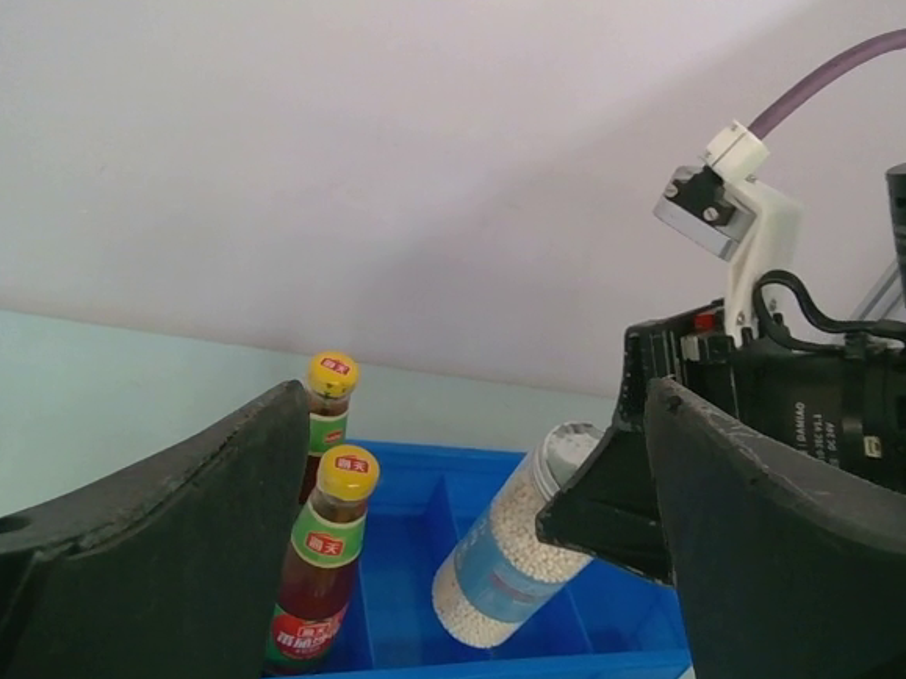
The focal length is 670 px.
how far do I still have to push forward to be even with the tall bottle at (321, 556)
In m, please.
0.058

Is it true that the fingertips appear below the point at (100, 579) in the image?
no

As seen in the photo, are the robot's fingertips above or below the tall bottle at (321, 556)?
above

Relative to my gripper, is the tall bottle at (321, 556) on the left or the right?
left

